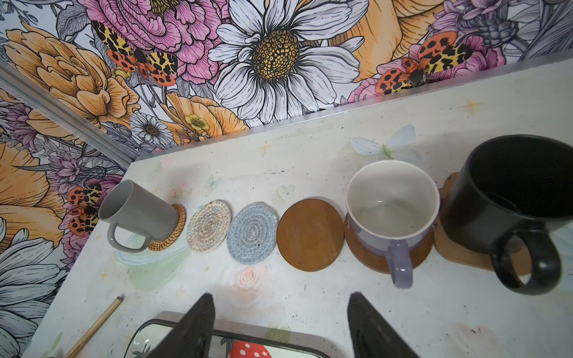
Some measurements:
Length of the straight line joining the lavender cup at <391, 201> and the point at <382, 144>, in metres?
That's roughly 0.121 m.
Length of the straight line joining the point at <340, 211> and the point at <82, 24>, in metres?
That's roughly 0.590 m.
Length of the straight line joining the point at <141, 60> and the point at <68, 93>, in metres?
That's roughly 0.280 m.
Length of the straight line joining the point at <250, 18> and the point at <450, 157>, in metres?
That's roughly 0.390 m.
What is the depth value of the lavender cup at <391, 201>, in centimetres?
Close to 28.2 cm.
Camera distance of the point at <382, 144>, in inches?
14.1 in.
